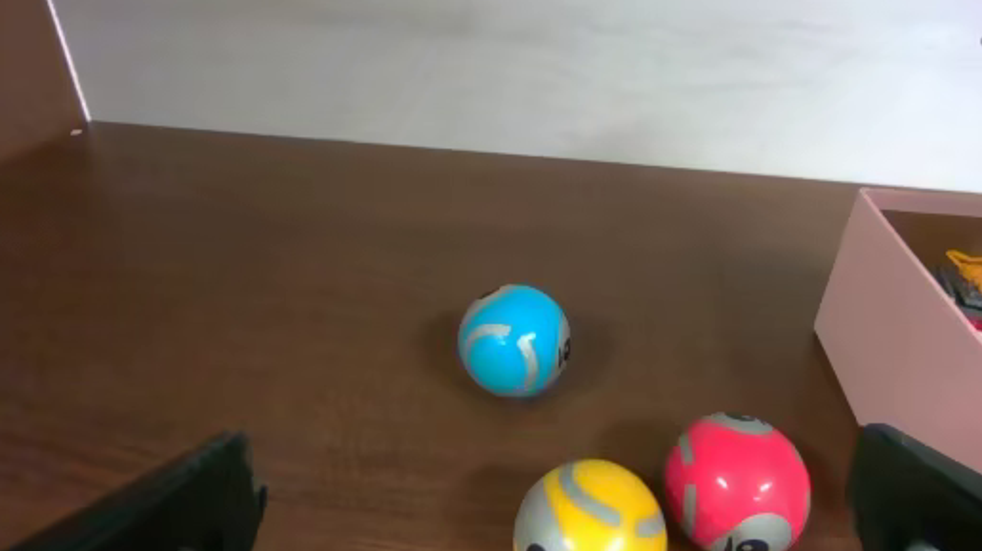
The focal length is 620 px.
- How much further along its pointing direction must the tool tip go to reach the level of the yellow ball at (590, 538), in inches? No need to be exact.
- 3 in
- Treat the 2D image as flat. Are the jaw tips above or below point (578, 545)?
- above
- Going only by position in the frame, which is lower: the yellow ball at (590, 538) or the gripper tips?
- the yellow ball at (590, 538)
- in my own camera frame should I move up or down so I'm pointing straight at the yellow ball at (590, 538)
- down
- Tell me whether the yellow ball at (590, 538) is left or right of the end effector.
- right
